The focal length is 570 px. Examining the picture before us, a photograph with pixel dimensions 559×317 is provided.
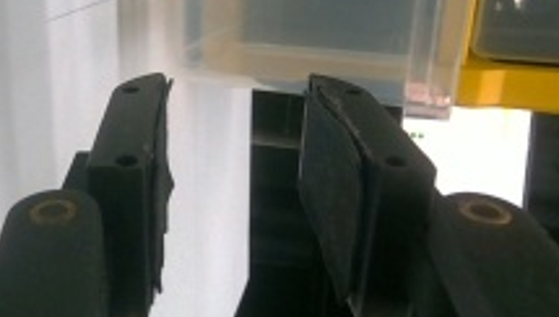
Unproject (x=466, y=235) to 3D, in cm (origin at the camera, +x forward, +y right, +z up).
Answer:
(7.2, 2.2, -0.9)

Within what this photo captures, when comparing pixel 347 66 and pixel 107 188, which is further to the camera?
pixel 347 66

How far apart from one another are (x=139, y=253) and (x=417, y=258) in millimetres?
38

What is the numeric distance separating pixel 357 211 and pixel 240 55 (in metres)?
0.17

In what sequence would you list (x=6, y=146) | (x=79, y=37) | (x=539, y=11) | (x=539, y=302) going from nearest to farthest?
(x=539, y=302) → (x=6, y=146) → (x=79, y=37) → (x=539, y=11)

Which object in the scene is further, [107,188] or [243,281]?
[243,281]

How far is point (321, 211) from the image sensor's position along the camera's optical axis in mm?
100

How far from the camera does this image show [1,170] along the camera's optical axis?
0.13m

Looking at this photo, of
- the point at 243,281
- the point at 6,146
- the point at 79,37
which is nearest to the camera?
the point at 6,146

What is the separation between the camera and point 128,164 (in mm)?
78

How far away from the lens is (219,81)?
251 millimetres

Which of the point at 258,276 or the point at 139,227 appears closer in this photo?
the point at 139,227

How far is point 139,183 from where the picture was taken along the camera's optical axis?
0.08 meters

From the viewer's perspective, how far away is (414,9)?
0.753ft

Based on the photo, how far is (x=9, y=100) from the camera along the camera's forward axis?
0.12 metres

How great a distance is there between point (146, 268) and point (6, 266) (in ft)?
0.08

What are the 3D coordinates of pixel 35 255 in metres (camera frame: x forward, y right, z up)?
(0.061, -0.028, -0.011)

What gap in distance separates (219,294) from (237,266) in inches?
2.50

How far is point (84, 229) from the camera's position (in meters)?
0.07

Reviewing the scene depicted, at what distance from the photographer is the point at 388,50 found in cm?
23.3

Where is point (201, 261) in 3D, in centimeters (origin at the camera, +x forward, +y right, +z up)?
(32.9, -4.6, -5.9)

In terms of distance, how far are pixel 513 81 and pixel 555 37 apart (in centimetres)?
2.3
